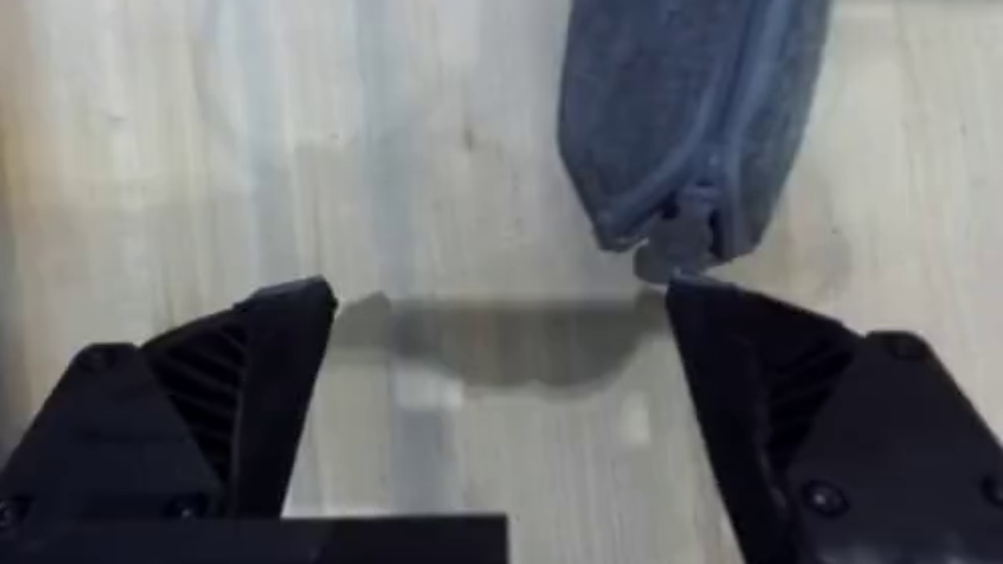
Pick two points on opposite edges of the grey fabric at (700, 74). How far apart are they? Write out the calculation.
Actual span ≈ 7.7 cm
Endpoints: (569, 54), (810, 91)
Apparent span = √((810 − 569)² + (91 − 54)²) = 244 px
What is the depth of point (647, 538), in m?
0.28
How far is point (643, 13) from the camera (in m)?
0.23
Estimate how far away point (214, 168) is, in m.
0.29
